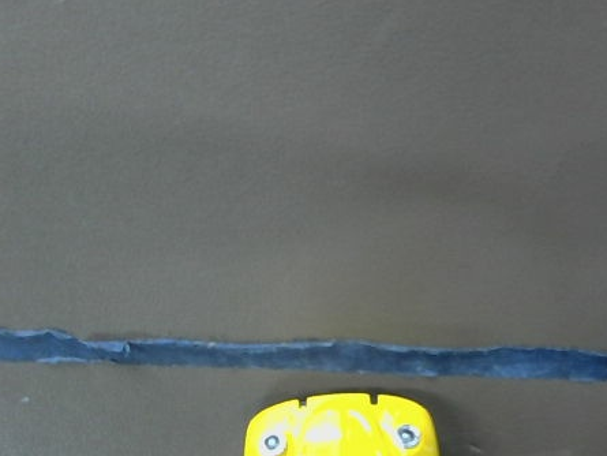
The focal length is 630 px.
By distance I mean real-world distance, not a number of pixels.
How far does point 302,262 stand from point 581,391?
0.264 ft

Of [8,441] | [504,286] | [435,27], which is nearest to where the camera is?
[435,27]

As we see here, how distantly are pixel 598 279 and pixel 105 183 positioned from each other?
115mm

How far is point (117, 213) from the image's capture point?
5.74 inches

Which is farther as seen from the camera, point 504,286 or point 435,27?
point 504,286

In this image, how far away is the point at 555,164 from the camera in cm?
13.6

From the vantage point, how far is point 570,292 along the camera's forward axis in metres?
0.147

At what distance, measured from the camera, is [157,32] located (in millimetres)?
131

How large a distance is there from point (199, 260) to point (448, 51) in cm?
7.2

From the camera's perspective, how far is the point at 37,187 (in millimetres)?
144

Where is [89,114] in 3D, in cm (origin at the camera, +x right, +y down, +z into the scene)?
(-4.4, -2.4, 13.8)

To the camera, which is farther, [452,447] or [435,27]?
[452,447]

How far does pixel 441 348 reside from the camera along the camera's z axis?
15.5cm

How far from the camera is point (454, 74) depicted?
0.130 metres

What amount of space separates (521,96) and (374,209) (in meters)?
0.039

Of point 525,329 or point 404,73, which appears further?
point 525,329

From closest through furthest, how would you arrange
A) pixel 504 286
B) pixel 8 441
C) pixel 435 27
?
pixel 435 27
pixel 504 286
pixel 8 441

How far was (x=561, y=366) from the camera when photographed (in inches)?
6.11

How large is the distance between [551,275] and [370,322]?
0.146 feet

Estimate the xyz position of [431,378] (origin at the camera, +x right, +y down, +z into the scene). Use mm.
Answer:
(33, 38, 158)

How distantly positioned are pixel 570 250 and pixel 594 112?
3.2cm

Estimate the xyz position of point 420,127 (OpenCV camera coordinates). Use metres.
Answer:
(0.025, -0.021, 0.135)

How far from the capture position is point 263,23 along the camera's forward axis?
0.129 meters
